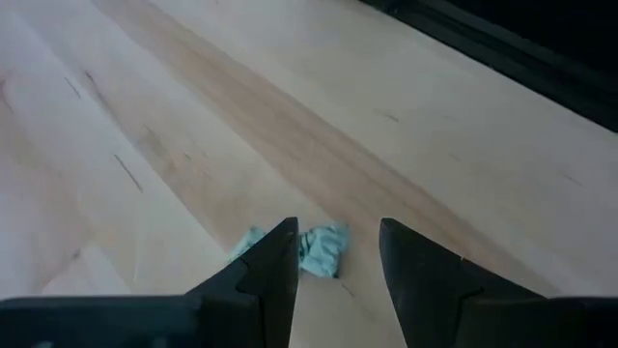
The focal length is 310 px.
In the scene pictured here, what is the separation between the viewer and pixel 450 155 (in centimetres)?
13.4

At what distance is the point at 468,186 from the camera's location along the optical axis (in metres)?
0.128

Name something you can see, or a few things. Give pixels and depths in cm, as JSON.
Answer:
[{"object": "wrapper", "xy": [311, 250], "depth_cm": 12.5}]

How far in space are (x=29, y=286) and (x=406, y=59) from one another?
22.8 centimetres

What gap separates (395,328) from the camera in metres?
0.119

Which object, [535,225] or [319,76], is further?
[319,76]

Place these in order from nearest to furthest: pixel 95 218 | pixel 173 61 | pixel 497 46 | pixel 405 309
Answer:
pixel 405 309
pixel 497 46
pixel 95 218
pixel 173 61

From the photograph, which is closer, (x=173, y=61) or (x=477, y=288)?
(x=477, y=288)

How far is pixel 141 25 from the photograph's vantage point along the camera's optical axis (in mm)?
209

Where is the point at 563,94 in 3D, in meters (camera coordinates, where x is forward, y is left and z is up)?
(0.130, -0.106, 0.035)

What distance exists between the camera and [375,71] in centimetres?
15.5

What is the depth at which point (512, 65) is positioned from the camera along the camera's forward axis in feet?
0.454

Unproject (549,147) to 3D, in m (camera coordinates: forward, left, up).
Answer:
(0.125, -0.096, 0.012)

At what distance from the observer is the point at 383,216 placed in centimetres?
13.2

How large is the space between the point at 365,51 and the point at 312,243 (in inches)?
3.95

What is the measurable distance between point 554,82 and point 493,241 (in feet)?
0.243

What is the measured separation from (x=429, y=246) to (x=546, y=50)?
0.117 metres

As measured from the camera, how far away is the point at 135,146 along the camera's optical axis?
17.7cm
